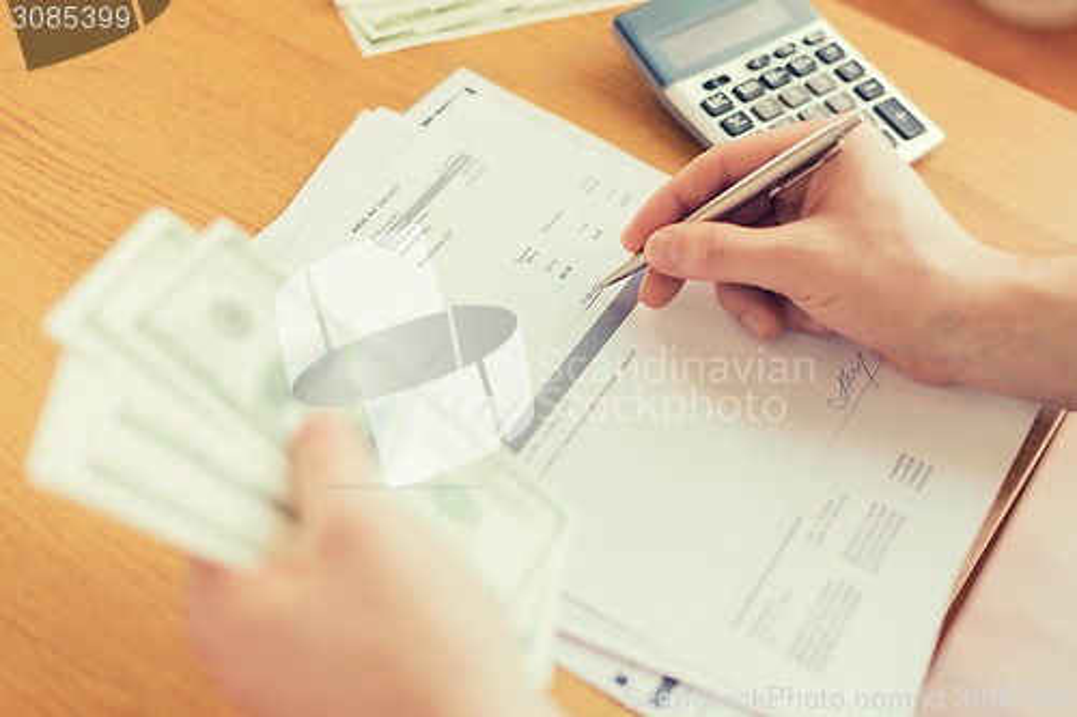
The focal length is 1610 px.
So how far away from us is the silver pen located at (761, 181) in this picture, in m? Maybe 0.634 metres.
